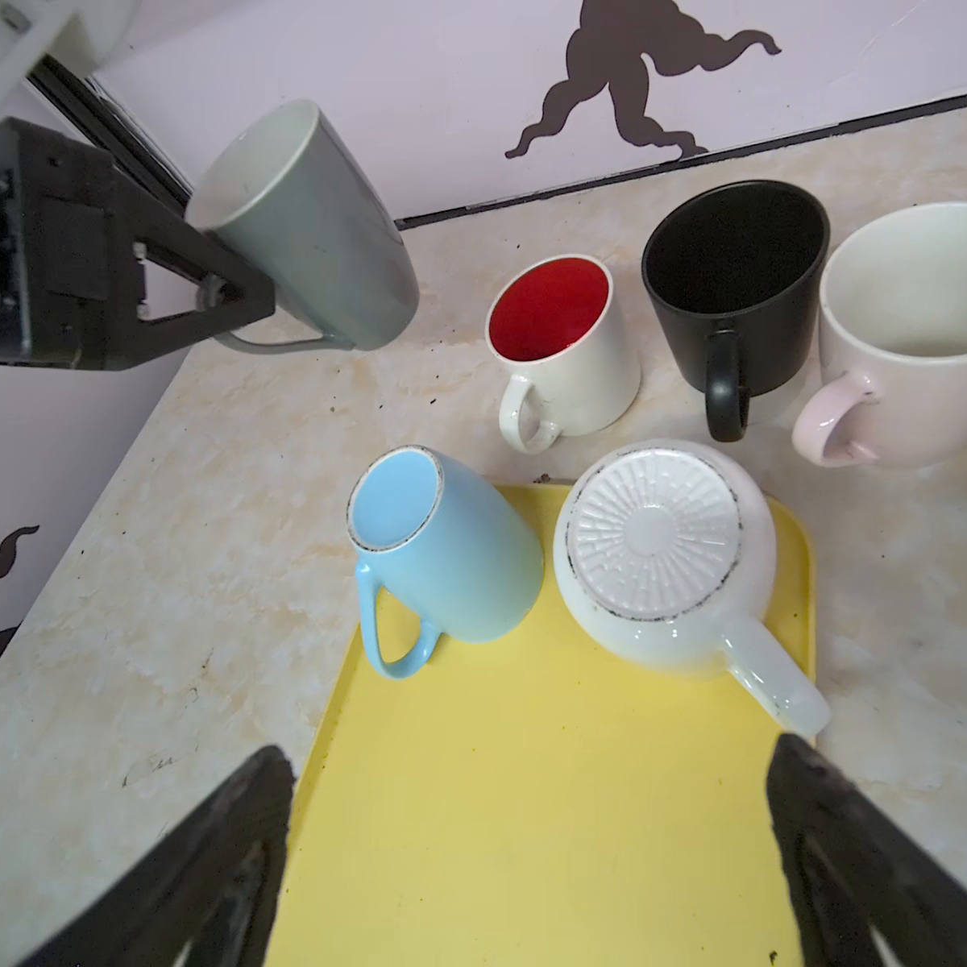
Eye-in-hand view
**For the pink mug at (938, 336) to be kept by the crop, which half of the frame should be trimmed off, left or right?**
left

**If a printer prints this photo starting from its top edge, which of the white mug at (654, 551) or the grey mug at (310, 226) gets printed first?**
the grey mug

**Pushed sideways the short way to the frame's border, which border does the grey mug at (310, 226) hit, right or left?**
left

**If you stood behind the lens, would the white mug at (654, 551) be on your right compared to the pink mug at (938, 336)?**
no

**A gripper heading camera-left to come level with the black mug at (740, 276) halts here. Which error is this, overshot or stopped short?**
overshot

